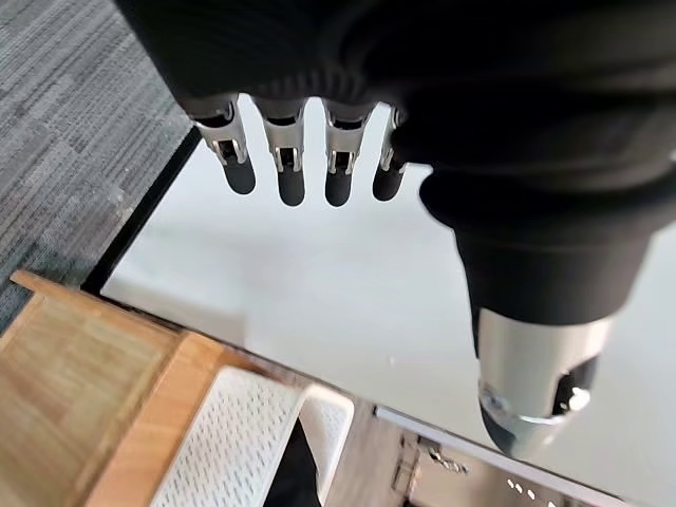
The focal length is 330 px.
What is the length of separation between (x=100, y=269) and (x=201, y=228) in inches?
9.36

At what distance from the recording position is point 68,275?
68.8 cm

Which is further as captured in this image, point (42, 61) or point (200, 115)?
point (42, 61)

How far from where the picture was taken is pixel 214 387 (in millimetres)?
449

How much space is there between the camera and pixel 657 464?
44.7 centimetres

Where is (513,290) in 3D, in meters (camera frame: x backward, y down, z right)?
(-0.068, 0.004, 0.035)

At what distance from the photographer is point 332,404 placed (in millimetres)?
556

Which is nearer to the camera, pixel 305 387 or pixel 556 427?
pixel 556 427

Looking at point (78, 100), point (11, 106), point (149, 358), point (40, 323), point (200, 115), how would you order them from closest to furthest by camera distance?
point (200, 115)
point (149, 358)
point (40, 323)
point (11, 106)
point (78, 100)

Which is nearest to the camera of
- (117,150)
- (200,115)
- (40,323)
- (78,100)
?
(200,115)

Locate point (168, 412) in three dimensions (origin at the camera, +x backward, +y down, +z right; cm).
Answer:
(-40.3, 17.0, -21.5)

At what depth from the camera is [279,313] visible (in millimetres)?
609

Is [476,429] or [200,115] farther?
[476,429]

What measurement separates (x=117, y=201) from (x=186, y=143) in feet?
0.766

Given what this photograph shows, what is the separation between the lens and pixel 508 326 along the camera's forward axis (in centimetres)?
7.5

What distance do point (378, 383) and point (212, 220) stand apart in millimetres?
500

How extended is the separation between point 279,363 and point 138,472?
9.33 inches

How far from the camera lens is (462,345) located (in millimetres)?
540

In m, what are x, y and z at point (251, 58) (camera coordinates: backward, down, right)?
(-0.063, -0.041, -0.018)

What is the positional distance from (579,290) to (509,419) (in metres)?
0.049

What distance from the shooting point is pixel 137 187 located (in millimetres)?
787

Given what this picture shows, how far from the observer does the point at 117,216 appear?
757mm

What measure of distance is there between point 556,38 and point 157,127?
0.961m
